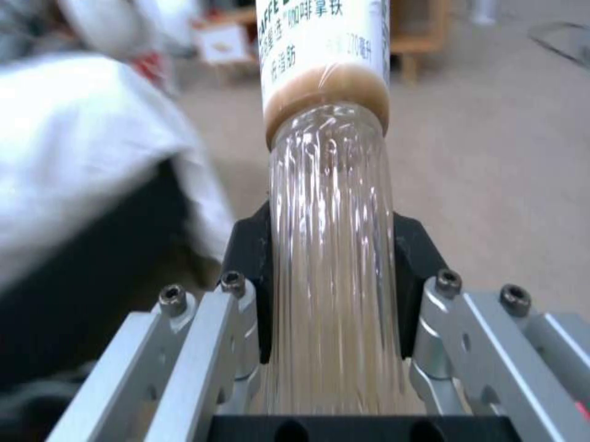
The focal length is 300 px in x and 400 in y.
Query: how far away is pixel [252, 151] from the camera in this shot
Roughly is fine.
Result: ~58 inches
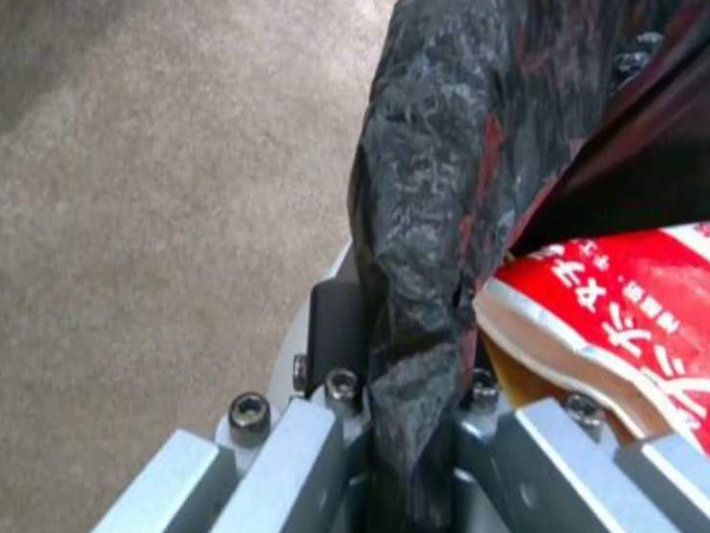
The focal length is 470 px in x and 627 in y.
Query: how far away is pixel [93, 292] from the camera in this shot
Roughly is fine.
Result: ~16 inches
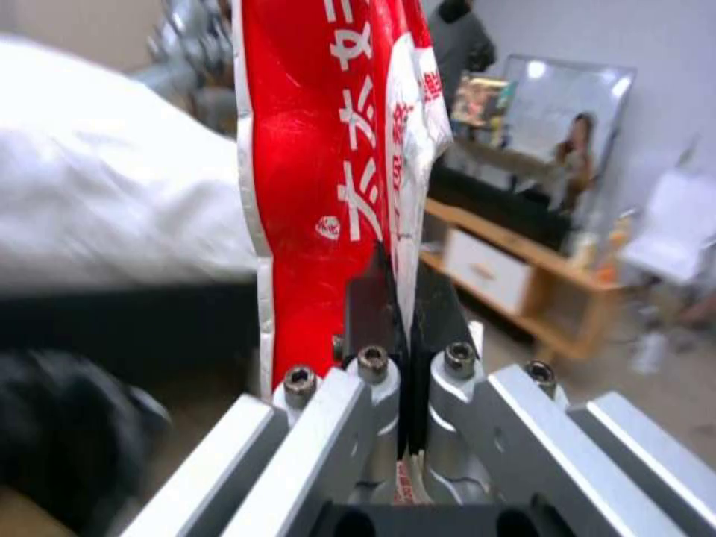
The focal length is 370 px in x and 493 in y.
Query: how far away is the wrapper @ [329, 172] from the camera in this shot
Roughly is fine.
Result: ~6 inches
